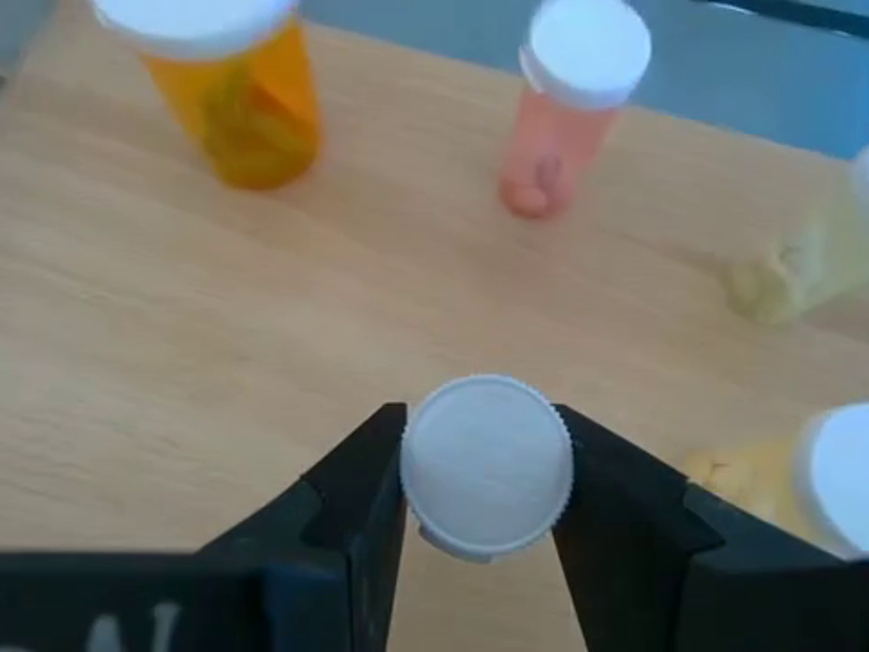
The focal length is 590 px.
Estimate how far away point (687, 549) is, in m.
0.061
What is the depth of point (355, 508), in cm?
6.5
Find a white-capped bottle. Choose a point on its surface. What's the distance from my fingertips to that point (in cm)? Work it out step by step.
Where the fingertips would meet: pixel (481, 426), depth: about 10.9 cm
White-capped bottle: pixel (487, 464), depth: about 8.9 cm
Forward = object depth - fingertip depth = 8.9 - 10.9 = -2.0 cm
Right of the fingertips: about -0.1 cm
Down from the fingertips: about 0.2 cm
Straight-line distance = sqrt(forward^2 + right^2 + down^2) = sqrt((-2.0)^2 + (-0.1)^2 + 0.2^2) = 2.0 cm
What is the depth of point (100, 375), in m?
0.161
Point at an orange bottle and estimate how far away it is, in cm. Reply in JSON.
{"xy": [223, 91], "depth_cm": 14.0}
